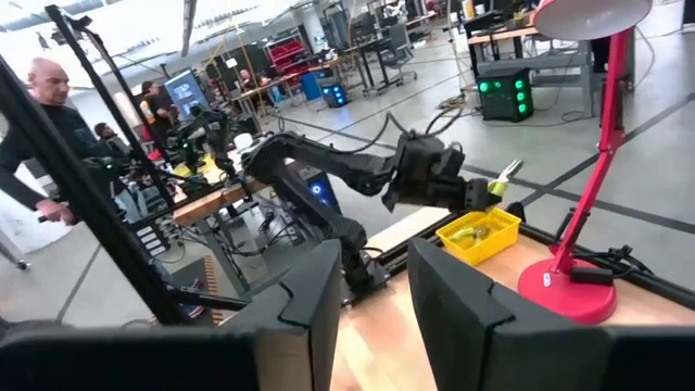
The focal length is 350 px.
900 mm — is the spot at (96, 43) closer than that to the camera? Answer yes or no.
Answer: No.
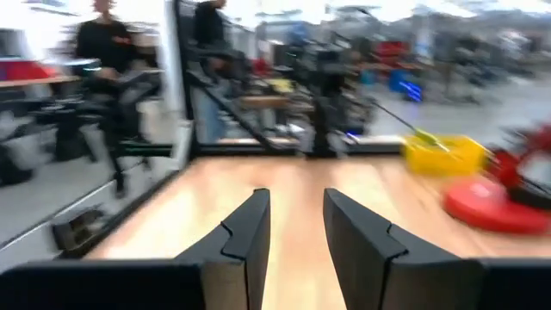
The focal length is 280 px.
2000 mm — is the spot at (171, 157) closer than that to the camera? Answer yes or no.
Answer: Yes.
